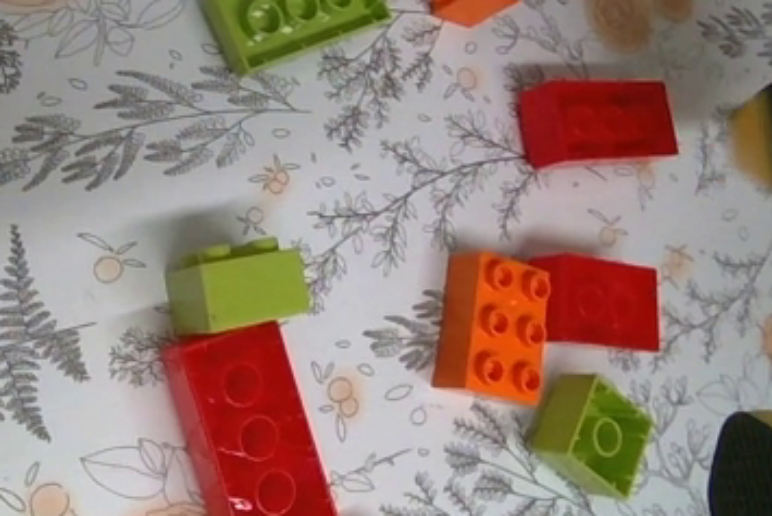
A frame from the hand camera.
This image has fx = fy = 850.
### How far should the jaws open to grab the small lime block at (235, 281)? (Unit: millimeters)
23 millimeters

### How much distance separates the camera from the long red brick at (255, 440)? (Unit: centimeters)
24 centimeters

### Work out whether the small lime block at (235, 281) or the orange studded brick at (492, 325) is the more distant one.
the orange studded brick

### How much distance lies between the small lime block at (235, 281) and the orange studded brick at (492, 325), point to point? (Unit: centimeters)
10 centimeters

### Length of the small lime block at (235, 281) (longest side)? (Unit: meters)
0.04 meters

